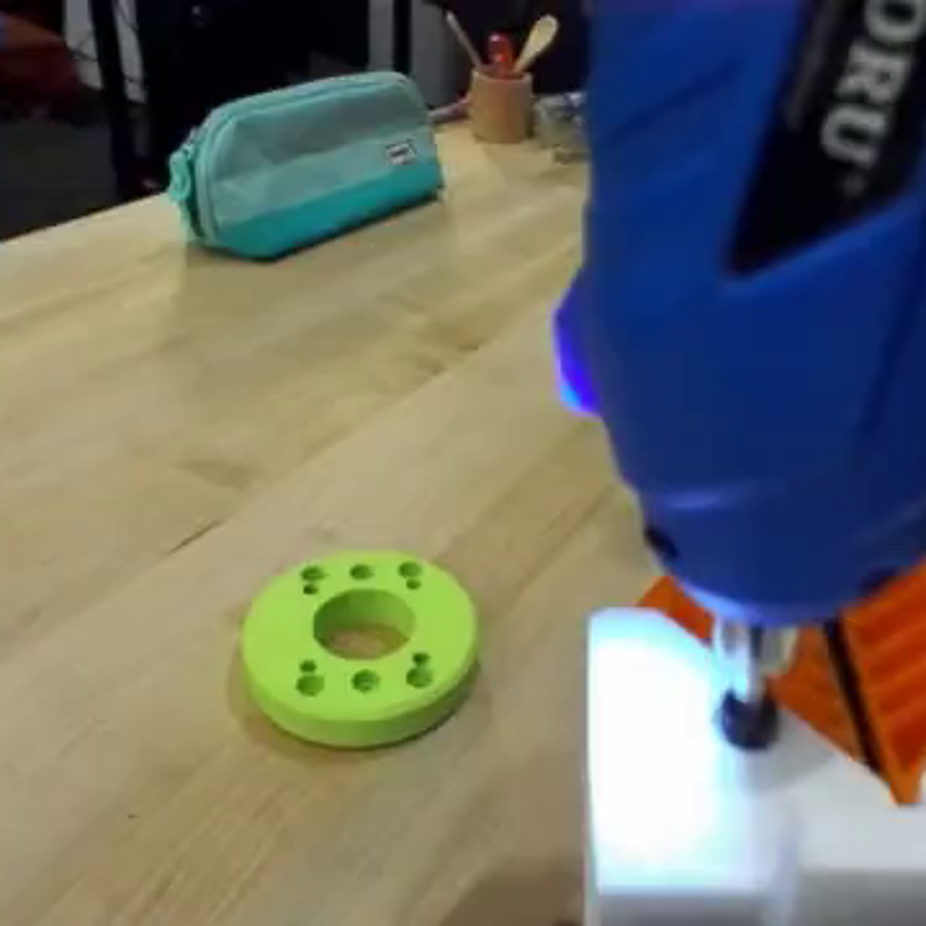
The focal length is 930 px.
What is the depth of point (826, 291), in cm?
7.1
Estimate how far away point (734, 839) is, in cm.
8.6
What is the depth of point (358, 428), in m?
0.48
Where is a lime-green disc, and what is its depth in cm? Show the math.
Pixel: (356, 703)
Endpoints: (240, 649), (477, 649)
Size in pixels = 477 - 240 = 237 px
Real size ≈ 8.4 cm
Distance from the camera = focal length × real size / size in pixels = 930 × 8.4 / 237 = 33.0 cm
